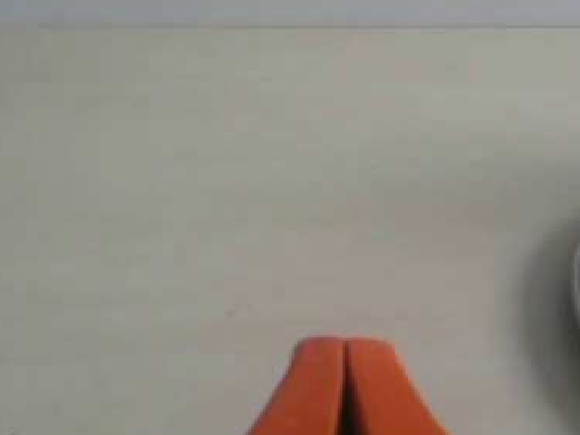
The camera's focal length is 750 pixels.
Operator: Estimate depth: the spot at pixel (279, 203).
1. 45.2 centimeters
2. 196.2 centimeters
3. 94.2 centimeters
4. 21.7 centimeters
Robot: 1.
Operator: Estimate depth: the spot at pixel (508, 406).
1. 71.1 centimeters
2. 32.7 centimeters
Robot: 2.
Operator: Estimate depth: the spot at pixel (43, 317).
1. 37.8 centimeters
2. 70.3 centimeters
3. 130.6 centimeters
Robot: 1.
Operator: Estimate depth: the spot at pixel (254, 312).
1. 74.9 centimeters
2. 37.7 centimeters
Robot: 2.
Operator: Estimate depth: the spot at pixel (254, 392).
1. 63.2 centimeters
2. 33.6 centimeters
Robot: 2.
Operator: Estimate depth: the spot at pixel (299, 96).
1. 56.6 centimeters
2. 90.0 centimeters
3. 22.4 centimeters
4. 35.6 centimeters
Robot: 1.
